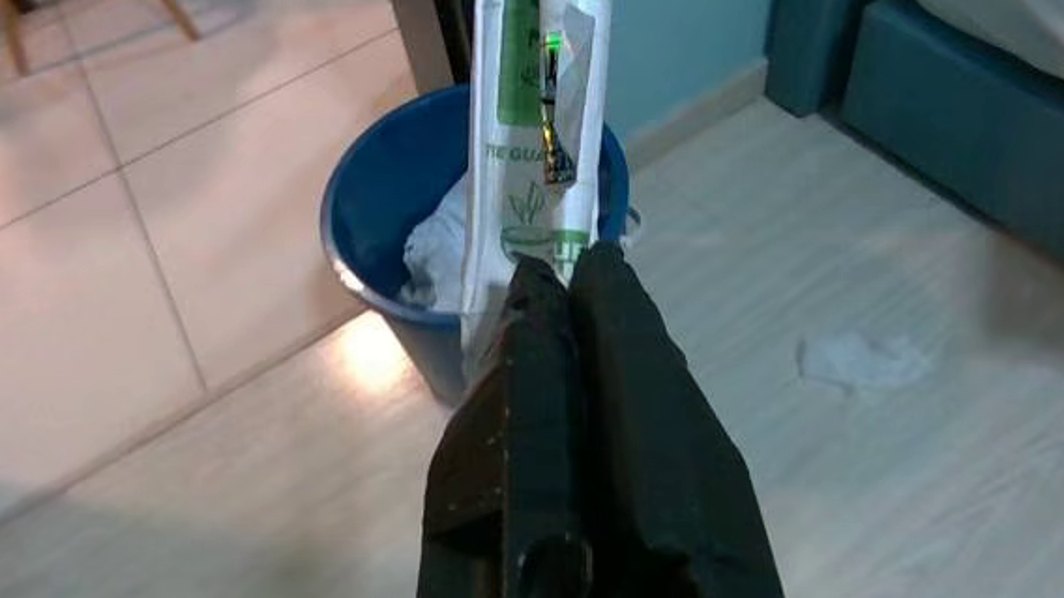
Which side of the frame, right or left, holds the small white scrap at (864, 357)? right
Compared with the small white scrap at (864, 357), which side edge of the frame is the long white-and-green paper wrapper at (544, 21) closer to, right or left? left
Would the long white-and-green paper wrapper at (544, 21) need a longer hook than the small white scrap at (864, 357) to pull it in to the camera? no
If the gripper traveled in a straight line from the camera to each object, which trip would be shorter, the long white-and-green paper wrapper at (544, 21) or the small white scrap at (864, 357)? the long white-and-green paper wrapper
